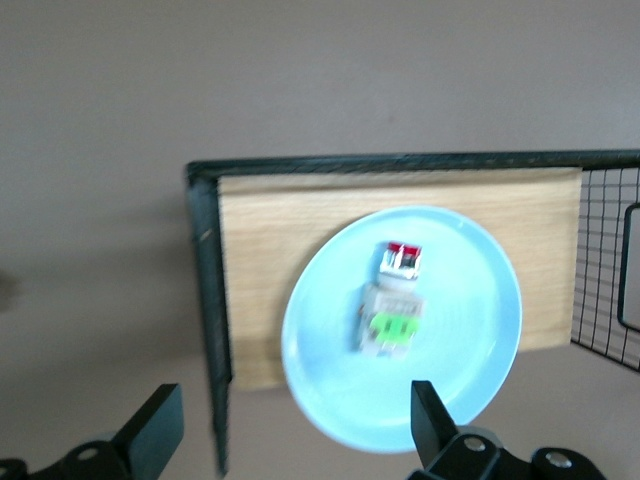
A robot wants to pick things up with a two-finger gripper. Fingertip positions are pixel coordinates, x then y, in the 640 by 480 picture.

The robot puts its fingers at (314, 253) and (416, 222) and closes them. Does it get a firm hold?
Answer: No

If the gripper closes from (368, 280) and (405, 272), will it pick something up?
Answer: No

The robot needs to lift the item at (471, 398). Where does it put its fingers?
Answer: [[332, 340], [431, 312]]

